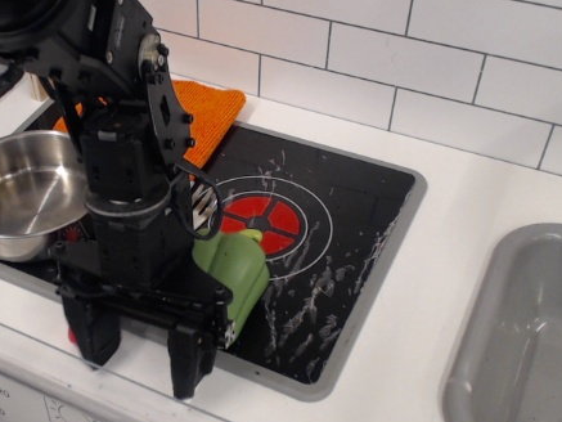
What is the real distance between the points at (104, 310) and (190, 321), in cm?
6.7
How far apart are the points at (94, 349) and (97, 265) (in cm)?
5.3
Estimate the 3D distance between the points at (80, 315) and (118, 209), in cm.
8.0
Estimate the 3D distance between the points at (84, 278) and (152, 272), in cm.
4.7
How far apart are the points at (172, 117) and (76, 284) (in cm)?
10.9
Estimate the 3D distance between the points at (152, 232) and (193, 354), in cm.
6.2
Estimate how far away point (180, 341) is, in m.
0.366
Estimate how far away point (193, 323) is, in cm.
36.5
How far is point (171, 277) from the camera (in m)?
0.372
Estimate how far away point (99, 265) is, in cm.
37.4
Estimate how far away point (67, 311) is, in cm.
39.8
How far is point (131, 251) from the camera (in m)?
0.356
